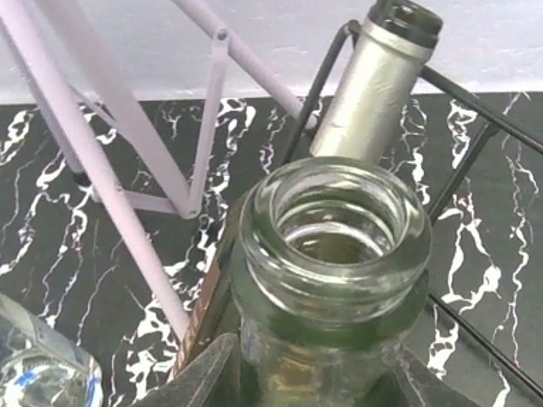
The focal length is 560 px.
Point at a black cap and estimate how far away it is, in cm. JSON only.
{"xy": [401, 16], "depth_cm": 19.7}
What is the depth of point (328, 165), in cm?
10.4
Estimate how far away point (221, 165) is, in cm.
50.1
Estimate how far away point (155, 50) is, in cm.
51.9
